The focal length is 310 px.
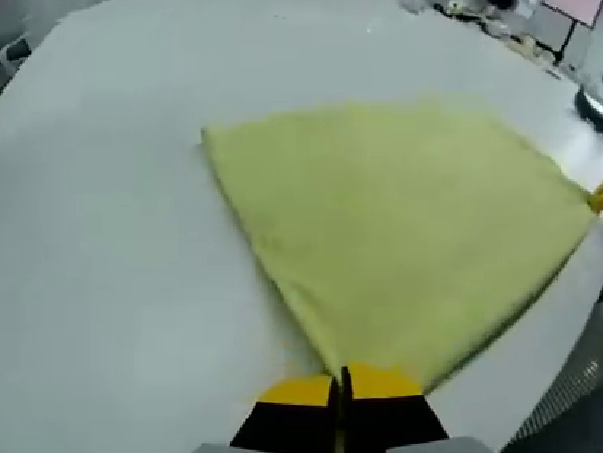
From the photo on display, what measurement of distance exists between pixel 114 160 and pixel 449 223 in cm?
24.4

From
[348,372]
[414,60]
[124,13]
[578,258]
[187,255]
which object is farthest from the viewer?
[124,13]

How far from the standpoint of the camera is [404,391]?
0.085 meters

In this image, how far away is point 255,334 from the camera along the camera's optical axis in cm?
13.9

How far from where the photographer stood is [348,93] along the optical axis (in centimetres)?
30.0

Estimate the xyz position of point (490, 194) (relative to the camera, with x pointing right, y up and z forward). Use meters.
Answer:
(0.153, 0.027, 0.218)

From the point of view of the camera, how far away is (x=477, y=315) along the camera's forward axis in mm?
148

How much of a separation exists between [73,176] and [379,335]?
23.2 centimetres

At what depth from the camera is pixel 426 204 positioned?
19.7 centimetres

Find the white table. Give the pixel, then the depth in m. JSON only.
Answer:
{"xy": [91, 217], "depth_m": 0.166}

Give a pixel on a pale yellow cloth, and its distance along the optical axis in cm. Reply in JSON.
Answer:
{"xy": [395, 225], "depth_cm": 18.1}

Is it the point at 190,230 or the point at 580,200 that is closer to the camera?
the point at 190,230

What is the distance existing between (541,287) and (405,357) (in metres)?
0.131

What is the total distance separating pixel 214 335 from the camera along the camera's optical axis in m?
0.136

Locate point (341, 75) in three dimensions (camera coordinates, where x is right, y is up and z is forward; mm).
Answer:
(44, 178, 330)

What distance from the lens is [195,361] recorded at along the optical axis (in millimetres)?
126

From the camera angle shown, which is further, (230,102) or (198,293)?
(230,102)

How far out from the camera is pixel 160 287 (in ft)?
0.480

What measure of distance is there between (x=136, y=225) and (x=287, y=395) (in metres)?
0.134
